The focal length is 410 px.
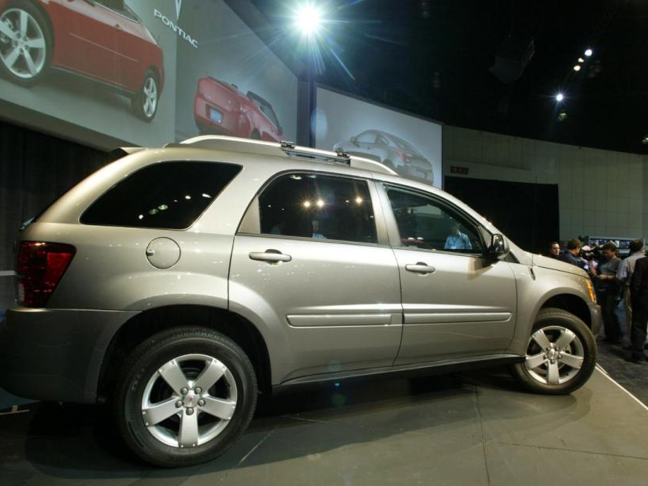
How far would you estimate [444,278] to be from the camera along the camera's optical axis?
2645 millimetres

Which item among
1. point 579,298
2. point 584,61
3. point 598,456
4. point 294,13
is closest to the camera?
point 598,456

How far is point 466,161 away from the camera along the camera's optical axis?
1507 centimetres

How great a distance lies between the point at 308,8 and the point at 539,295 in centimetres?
619

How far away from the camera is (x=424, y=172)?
10.3 metres

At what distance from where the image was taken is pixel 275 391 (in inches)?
86.3

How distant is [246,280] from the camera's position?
81.0 inches

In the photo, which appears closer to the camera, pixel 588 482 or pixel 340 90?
pixel 588 482

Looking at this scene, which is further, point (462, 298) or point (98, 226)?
point (462, 298)

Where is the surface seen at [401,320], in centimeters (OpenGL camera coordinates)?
(46, -47, -247)

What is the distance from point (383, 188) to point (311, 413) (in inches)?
62.5

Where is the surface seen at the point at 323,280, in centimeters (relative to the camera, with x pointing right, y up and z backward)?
(0, -21, -223)

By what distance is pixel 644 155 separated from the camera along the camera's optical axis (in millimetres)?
17631

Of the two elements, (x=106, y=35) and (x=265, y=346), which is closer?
(x=265, y=346)

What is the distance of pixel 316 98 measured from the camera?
8601mm

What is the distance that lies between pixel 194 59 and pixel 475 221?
4383mm

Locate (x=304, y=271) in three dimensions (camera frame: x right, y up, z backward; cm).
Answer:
(-11, -15, -219)

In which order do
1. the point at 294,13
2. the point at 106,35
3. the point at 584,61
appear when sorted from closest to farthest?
the point at 106,35
the point at 294,13
the point at 584,61

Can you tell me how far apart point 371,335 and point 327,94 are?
7383 millimetres

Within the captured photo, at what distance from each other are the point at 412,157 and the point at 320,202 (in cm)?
814

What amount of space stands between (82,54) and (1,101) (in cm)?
88

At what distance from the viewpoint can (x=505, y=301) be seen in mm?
2893

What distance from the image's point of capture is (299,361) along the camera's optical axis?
2215 mm
